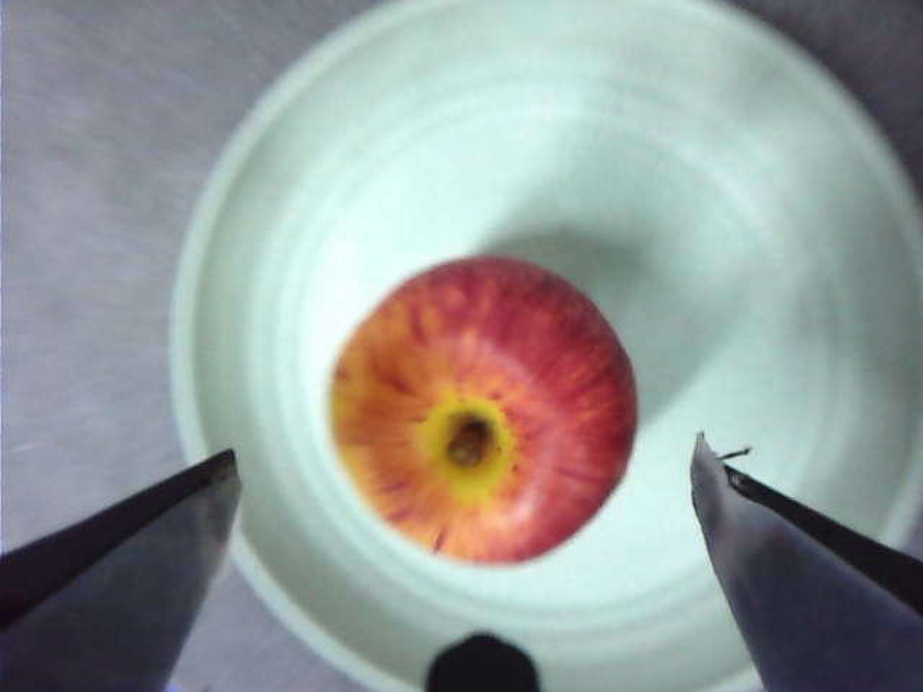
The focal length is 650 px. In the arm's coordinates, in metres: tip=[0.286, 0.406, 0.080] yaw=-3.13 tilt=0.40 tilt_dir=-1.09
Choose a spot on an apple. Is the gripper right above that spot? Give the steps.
Apple: at (485, 407)
Where the gripper would land: (472, 469)
Error right in the image ≈ 0.003 m
Error up in the image ≈ 0.013 m
Image right, in the arm's axes = (cos(yaw), sin(yaw)) = (cos(-3.13), sin(-3.13)) = (-1.000, -0.012)
Image up, in the arm's axes = (-sin(yaw), cos(yaw)) = (0.012, -1.000)
Move = error right · image right + error up · image up = 0.003 · (-1.000, -0.012) + 0.013 · (0.012, -1.000) = (-0.003, -0.013) m
New position = tip + move = (0.286, 0.406) + (-0.003, -0.013) = (0.283, 0.393) m
Length of the move = √((-0.003)² + (-0.013)²) = 0.013 m
Lined up (within 0.02 m)? 0.013 < 0.02, so yes
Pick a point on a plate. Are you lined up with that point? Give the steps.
Plate: at (290, 260)
Where the gripper would land: (472, 469)
Error right in the image ≈ -0.069 m
Error up in the image ≈ 0.050 m
Image right, in the arm's axes = (cos(yaw), sin(yaw)) = (cos(-3.13), sin(-3.13)) = (-1.000, -0.012)
Image up, in the arm's axes = (-sin(yaw), cos(yaw)) = (0.012, -1.000)
Move = error right · image right + error up · image up = -0.069 · (-1.000, -0.012) + 0.050 · (0.012, -1.000) = (0.070, -0.049) m
New position = tip + move = (0.286, 0.406) + (0.070, -0.049) = (0.356, 0.357) m
Length of the move = √(0.070² + (-0.049)²) = 0.085 m
Lined up (within 0.02 m)? 0.085 ≥ 0.02, so no
